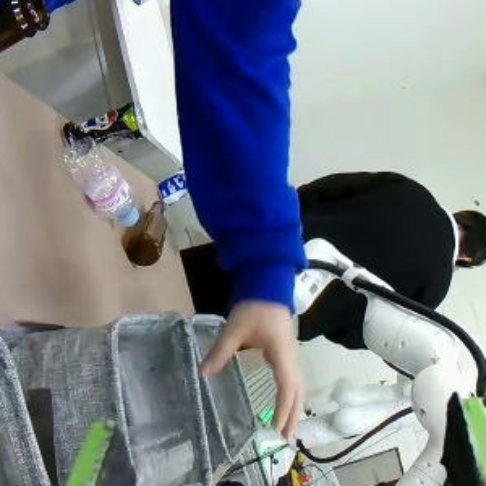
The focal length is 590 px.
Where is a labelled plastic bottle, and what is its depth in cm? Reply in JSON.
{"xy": [104, 185], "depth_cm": 77.5}
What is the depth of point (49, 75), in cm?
215.0
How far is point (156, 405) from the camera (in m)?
0.706
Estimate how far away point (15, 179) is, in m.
0.595
